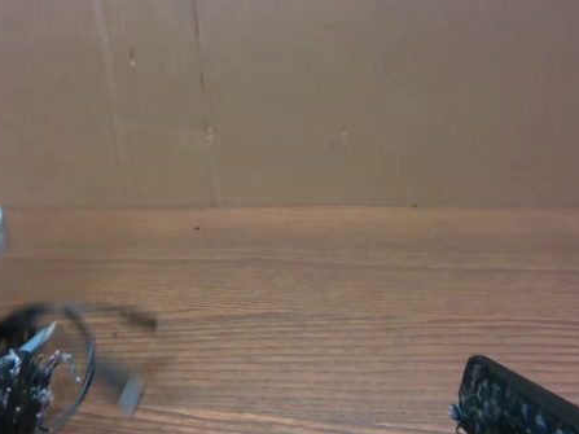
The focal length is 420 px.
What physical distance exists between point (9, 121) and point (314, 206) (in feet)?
1.623

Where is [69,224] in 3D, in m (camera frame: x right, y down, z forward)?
(-0.337, 0.012, 0.618)

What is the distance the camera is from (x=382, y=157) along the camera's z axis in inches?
23.80

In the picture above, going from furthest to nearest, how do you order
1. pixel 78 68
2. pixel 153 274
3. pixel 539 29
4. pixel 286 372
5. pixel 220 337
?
pixel 78 68 > pixel 539 29 > pixel 153 274 > pixel 220 337 > pixel 286 372

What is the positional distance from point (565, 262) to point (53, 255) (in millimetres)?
614

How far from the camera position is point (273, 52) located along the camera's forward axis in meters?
0.561

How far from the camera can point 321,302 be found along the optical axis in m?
0.425

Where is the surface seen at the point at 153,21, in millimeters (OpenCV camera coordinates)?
(-184, -265, 556)

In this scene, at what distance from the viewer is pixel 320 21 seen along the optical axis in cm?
54.2

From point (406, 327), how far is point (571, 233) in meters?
0.293

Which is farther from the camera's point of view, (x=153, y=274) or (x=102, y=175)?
(x=102, y=175)

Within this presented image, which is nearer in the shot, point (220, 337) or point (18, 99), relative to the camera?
point (220, 337)

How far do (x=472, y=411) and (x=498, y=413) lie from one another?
0.033 feet

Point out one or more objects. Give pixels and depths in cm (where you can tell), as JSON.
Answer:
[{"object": "brown cardboard wall", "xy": [365, 95], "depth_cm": 57.4}, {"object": "cables", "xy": [13, 402]}]

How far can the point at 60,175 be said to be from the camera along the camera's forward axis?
65.5cm

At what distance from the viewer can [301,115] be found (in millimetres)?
591

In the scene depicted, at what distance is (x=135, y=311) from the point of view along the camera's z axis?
1.373 feet

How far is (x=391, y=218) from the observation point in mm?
594
